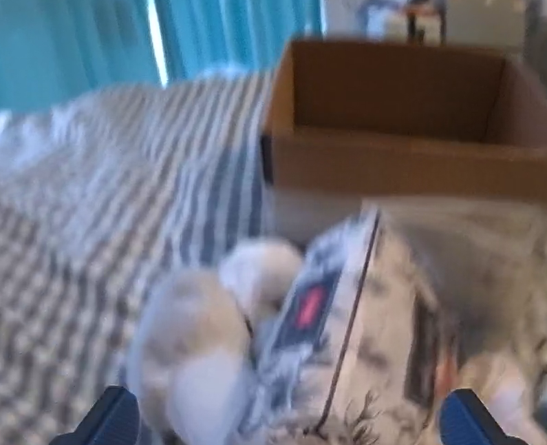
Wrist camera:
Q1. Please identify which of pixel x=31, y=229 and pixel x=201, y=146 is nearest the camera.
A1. Of pixel x=31, y=229 and pixel x=201, y=146, the camera is closer to pixel x=31, y=229.

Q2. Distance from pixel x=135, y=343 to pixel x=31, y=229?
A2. Measured point to point, pixel x=31, y=229 and pixel x=135, y=343 are 7.4 inches apart.

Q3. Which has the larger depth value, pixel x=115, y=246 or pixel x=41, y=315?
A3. Of the pair pixel x=115, y=246 and pixel x=41, y=315, the one farther out is pixel x=115, y=246.

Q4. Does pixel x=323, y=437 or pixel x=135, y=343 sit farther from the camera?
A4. Ranking pixel x=323, y=437 and pixel x=135, y=343 by depth, the farther comes out as pixel x=135, y=343.

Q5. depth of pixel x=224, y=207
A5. Looking through the camera, pixel x=224, y=207 is about 13.7 inches away.

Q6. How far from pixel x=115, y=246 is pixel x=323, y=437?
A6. The straight-line distance between pixel x=323, y=437 and pixel x=115, y=246 is 9.8 inches.

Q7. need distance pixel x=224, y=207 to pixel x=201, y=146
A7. The direct distance between pixel x=224, y=207 and pixel x=201, y=146 works out to 5.6 inches.

